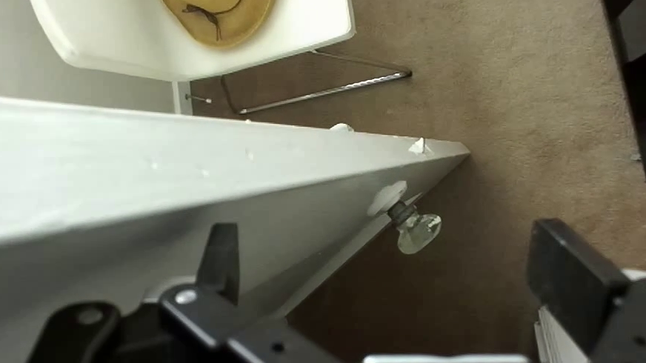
(1) So which is further, pixel (564, 193) or the white chair at (110, 6)? Format: JSON
Solution: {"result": "pixel (564, 193)"}
(2) How far off is pixel (293, 36) from whoever took this picture, in feet? Format: JSON
Solution: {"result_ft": 3.7}
(3) In three-dimensional space, how far apart are the white chair at (110, 6) and pixel (248, 333), in feet? Format: JSON
Solution: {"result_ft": 3.5}
(4) Find which of pixel (248, 333) and pixel (505, 110) lies farther from the camera. Format: JSON
Solution: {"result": "pixel (505, 110)"}
